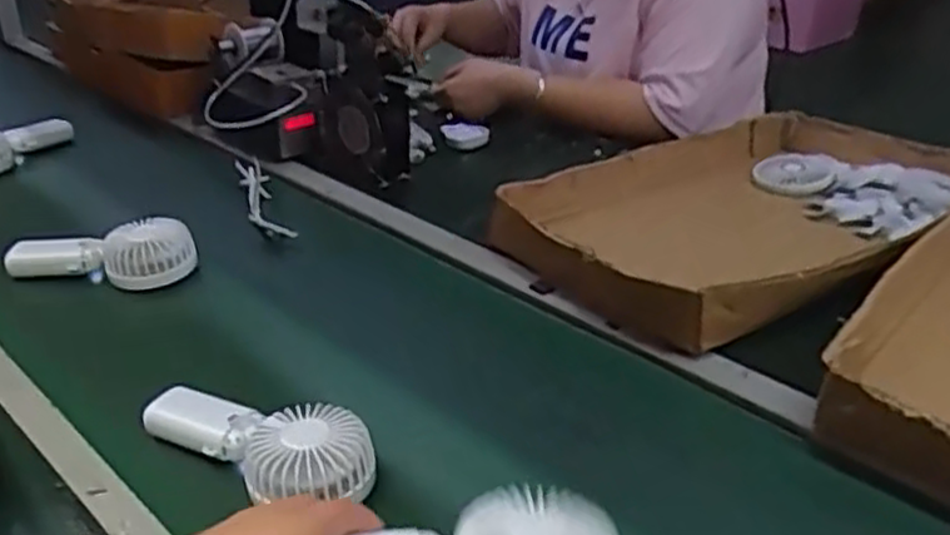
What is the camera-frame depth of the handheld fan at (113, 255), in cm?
88.9
